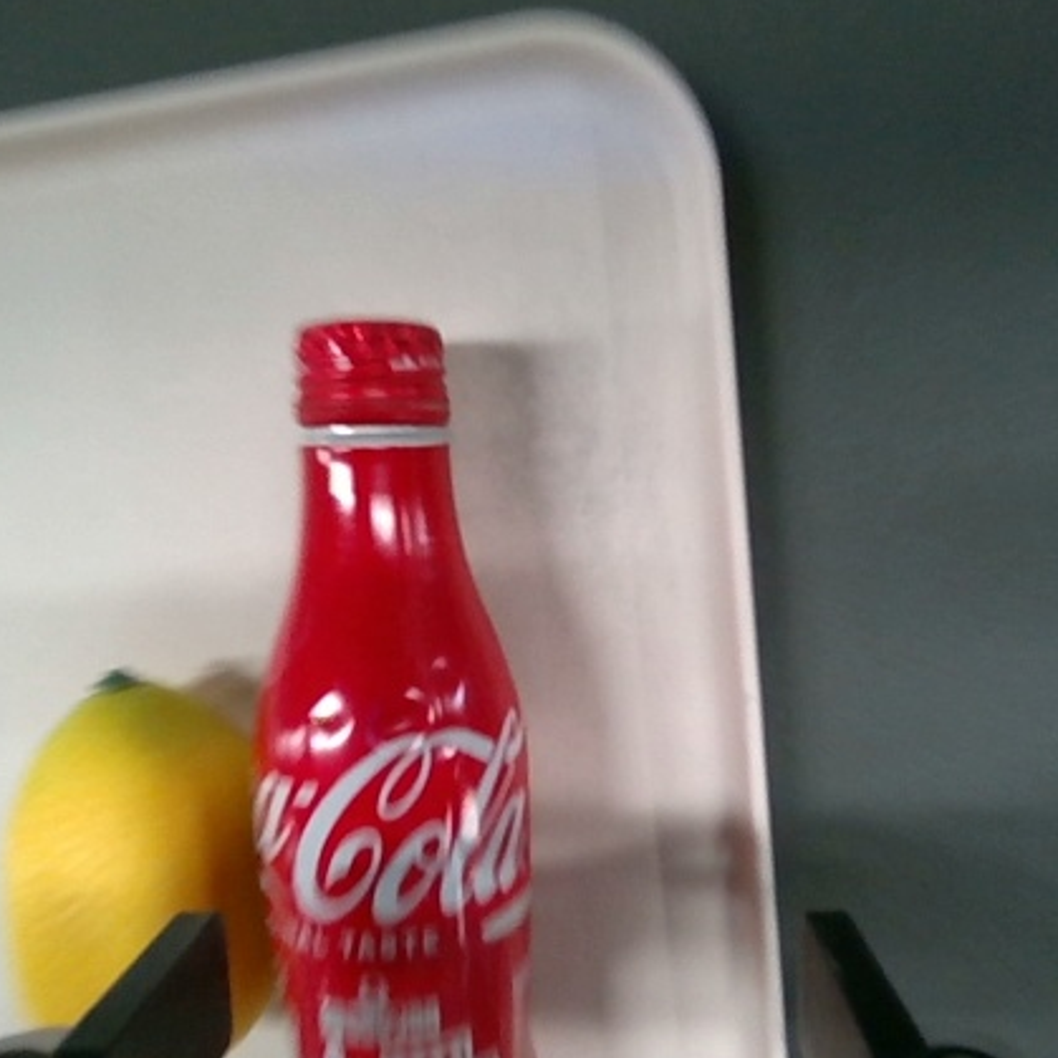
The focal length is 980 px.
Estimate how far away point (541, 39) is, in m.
0.202
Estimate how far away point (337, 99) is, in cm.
21.1
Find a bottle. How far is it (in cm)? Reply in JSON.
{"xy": [390, 748], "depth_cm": 16.4}
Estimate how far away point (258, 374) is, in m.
0.221
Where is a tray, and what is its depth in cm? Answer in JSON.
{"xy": [1, 369], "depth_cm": 23.1}
